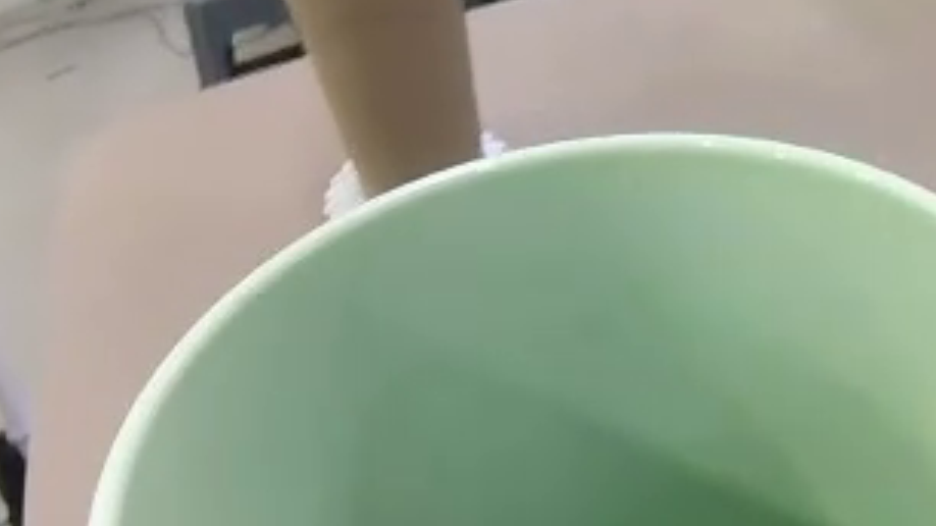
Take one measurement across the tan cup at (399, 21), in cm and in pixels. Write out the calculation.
Actual span ≈ 7.5 cm
Edge pixels: (297, 33), (464, 14)
Apparent span = √((464 - 297)² + (33 - 14)²) = 168 px
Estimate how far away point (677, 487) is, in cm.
14.1
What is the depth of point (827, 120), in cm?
55.5
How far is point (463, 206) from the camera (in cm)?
11.9
